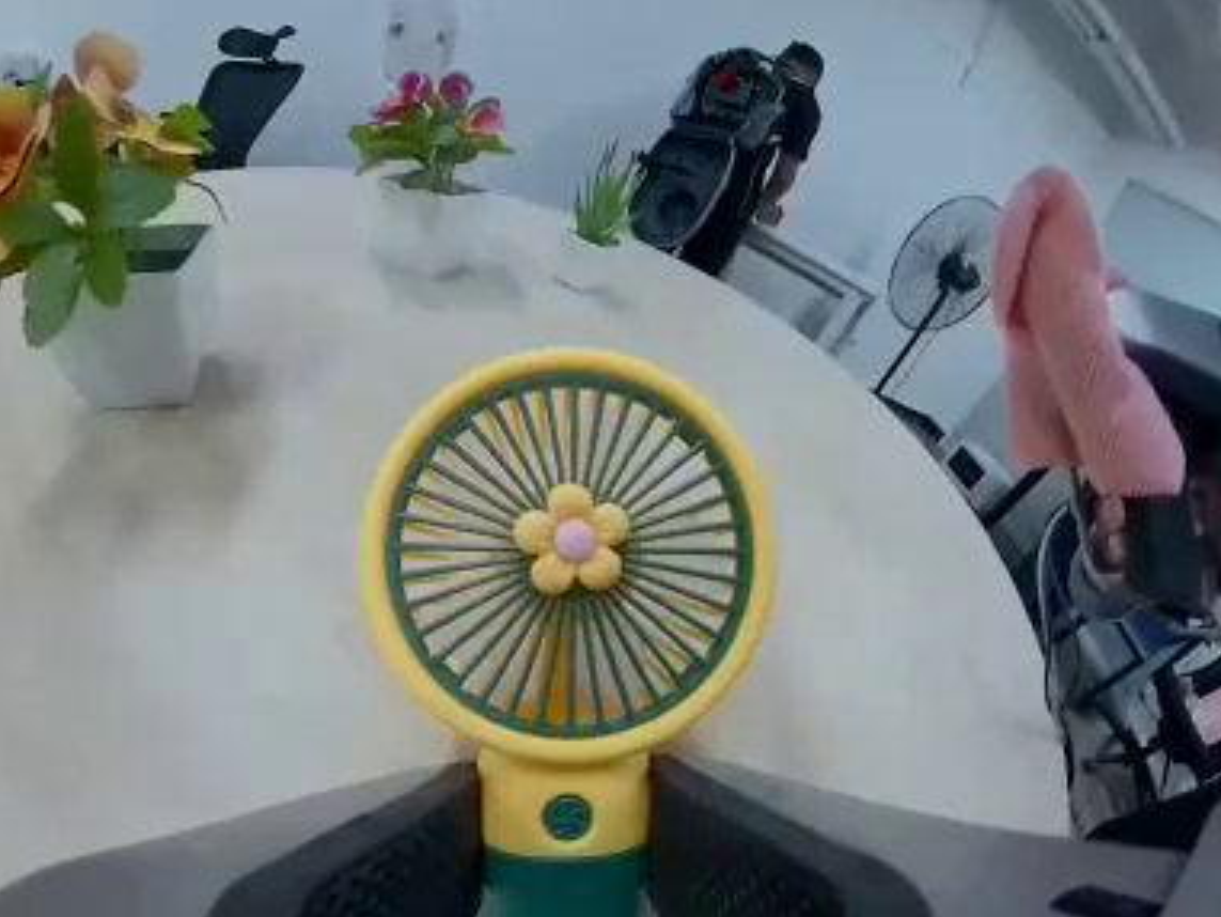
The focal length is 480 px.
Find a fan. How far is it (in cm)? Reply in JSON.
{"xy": [568, 521], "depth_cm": 9.6}
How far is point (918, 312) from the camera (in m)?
2.194
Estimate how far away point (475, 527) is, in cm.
9.9
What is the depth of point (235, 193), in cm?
40.9
